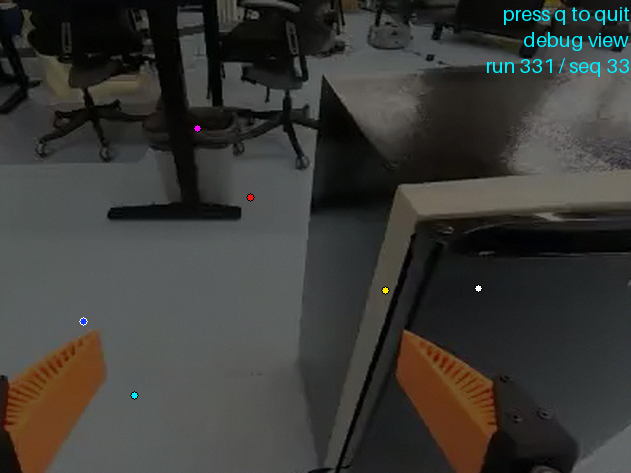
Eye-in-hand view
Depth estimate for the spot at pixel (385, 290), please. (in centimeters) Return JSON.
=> {"estimate_cm": 43.0}
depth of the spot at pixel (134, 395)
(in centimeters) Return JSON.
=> {"estimate_cm": 96.8}
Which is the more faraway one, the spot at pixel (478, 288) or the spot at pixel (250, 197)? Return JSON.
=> {"estimate": "spot at pixel (250, 197)"}
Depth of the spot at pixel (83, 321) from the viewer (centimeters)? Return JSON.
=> {"estimate_cm": 113.4}
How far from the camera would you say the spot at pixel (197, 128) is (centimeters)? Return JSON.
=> {"estimate_cm": 139.6}
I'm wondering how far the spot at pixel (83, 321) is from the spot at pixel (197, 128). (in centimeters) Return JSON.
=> {"estimate_cm": 79.6}
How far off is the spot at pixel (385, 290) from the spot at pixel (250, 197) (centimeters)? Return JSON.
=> {"estimate_cm": 138.6}
